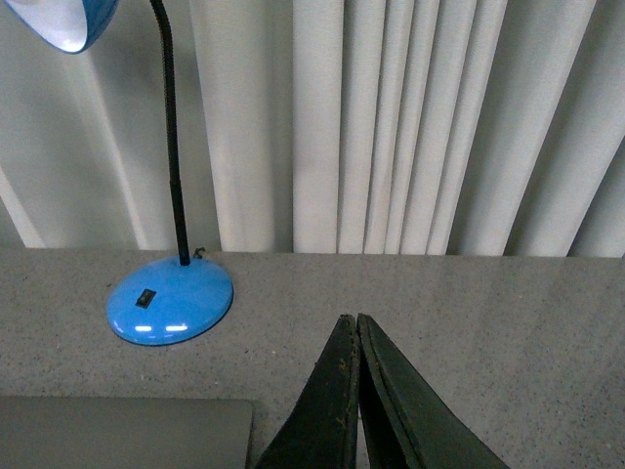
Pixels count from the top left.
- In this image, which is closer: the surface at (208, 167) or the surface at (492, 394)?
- The surface at (492, 394).
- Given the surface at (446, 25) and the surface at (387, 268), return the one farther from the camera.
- The surface at (387, 268).
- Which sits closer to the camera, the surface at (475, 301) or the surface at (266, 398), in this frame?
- The surface at (266, 398).
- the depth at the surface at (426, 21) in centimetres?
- Around 36.6cm.
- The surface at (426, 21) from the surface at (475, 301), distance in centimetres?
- Around 31.1cm.
